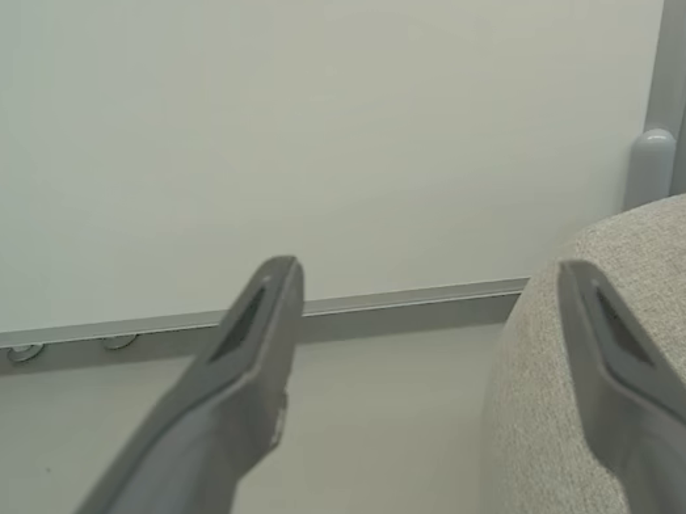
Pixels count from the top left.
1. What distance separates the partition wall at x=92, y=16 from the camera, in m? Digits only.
0.493
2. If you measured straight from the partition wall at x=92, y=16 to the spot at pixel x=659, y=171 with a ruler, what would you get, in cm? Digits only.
48.8
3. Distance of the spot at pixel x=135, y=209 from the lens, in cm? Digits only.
60.1
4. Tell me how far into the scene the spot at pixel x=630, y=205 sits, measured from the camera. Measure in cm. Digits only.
58.3
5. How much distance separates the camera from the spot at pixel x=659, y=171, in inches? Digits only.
21.7
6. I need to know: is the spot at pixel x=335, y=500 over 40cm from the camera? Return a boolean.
True
